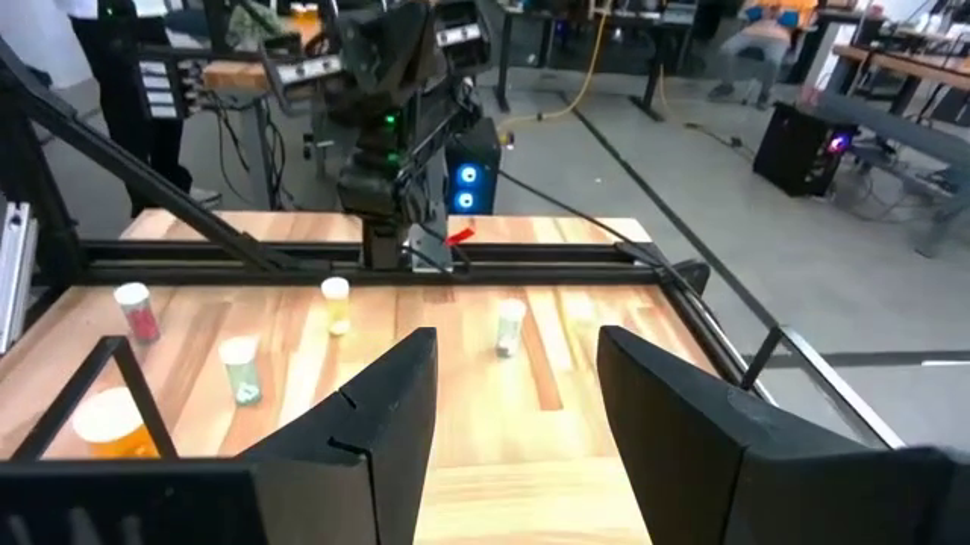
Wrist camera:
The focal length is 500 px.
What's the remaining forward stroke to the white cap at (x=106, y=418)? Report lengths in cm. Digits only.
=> 19.5
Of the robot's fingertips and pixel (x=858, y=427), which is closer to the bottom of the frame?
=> pixel (x=858, y=427)
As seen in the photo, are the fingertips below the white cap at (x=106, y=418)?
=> no
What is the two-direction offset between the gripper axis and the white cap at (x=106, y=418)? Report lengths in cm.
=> left by 28.0; down by 16.9
